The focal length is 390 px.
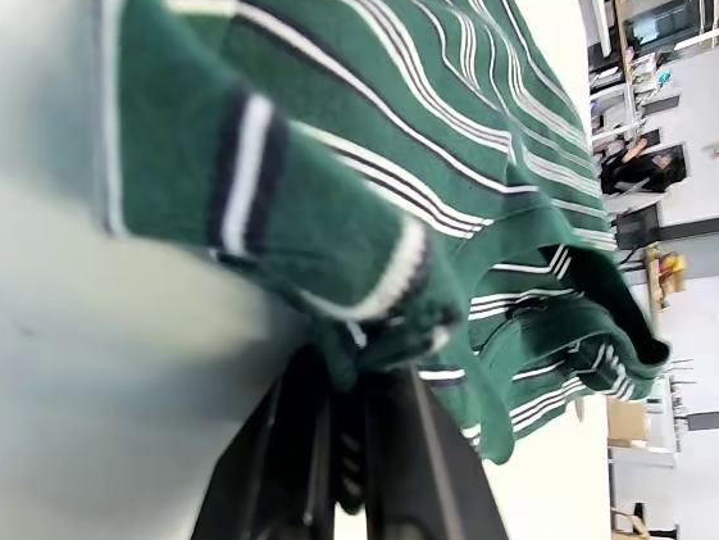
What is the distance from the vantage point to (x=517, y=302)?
17.3 cm

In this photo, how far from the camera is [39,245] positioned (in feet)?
0.238

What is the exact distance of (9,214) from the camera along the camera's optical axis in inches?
2.77

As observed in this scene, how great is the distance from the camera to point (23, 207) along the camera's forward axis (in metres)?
0.072

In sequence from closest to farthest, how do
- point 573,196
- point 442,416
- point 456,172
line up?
point 442,416, point 456,172, point 573,196

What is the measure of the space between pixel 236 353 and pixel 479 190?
0.343 feet

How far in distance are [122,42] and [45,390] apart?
2.53 inches

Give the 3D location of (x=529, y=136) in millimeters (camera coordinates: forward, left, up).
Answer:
(209, -90, 70)

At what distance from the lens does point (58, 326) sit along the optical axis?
7.2cm

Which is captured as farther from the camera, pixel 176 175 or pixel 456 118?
pixel 456 118

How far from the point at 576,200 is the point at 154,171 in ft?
0.726

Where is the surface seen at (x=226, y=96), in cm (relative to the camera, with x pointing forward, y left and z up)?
(7.6, 2.5, 3.2)

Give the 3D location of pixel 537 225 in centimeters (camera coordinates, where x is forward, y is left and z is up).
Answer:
(15.9, -7.2, 1.8)

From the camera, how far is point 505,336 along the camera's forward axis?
0.165 metres

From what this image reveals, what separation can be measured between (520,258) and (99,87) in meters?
0.155

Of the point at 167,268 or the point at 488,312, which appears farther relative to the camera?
the point at 488,312

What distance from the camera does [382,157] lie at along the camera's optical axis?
103 mm

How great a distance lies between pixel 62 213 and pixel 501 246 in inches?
5.28

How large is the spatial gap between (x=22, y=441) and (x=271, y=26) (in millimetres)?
94

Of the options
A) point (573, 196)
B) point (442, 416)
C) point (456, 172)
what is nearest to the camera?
point (442, 416)

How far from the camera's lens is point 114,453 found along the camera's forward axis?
7.2 centimetres

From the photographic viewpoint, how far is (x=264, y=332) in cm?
9.2
